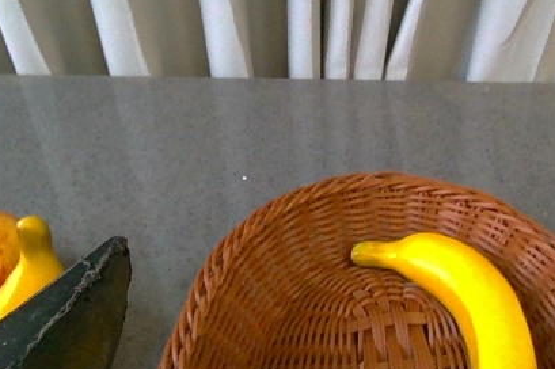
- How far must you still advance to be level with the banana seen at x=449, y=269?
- approximately 17.5 centimetres
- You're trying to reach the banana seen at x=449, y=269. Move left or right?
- right
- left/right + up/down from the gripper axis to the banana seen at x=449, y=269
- 8.0 centimetres to the right / 17.4 centimetres down
